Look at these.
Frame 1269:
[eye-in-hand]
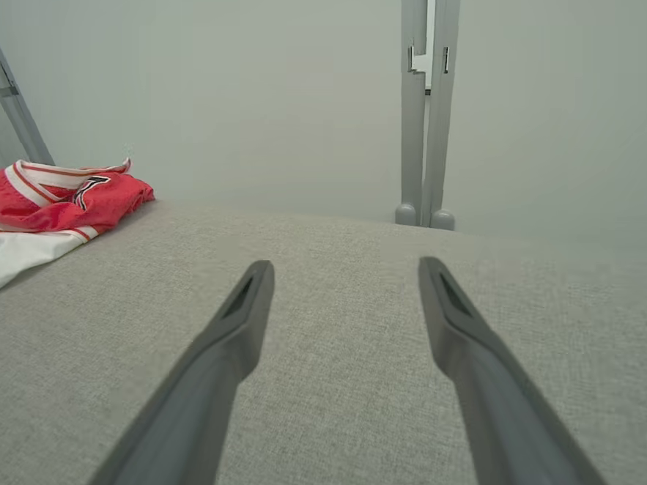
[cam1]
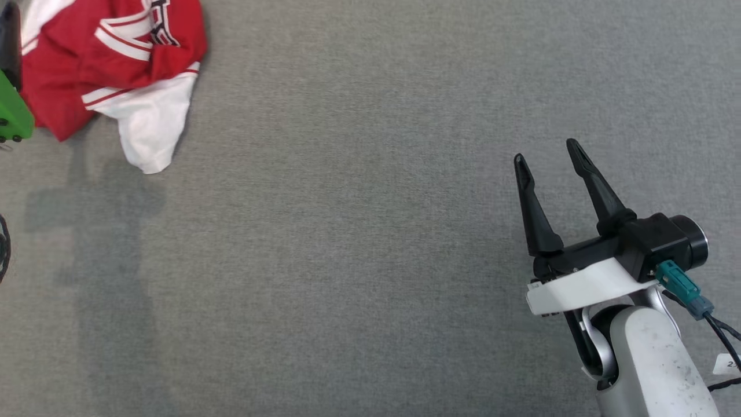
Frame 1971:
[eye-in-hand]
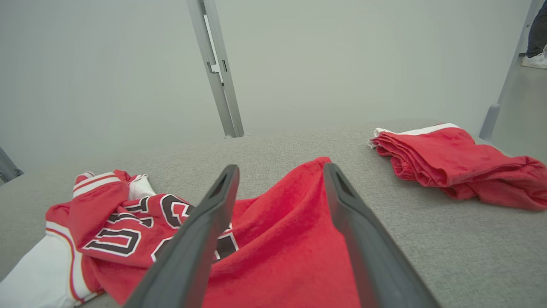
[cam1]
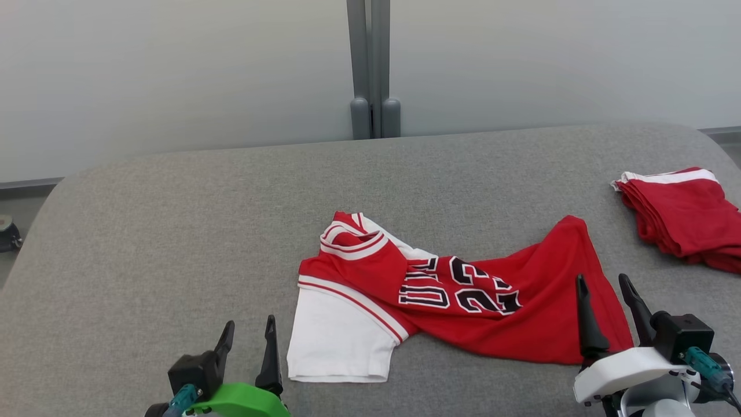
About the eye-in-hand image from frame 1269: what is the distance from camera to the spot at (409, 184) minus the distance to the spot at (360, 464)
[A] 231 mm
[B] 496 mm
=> B
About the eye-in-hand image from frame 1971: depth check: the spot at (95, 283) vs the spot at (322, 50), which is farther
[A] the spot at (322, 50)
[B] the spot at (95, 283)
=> A
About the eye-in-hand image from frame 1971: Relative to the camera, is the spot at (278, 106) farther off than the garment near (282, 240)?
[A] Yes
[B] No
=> A
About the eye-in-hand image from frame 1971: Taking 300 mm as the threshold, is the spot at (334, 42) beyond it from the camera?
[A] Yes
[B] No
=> A
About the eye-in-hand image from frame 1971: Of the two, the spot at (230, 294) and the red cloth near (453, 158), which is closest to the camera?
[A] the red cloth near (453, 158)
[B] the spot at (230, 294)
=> B
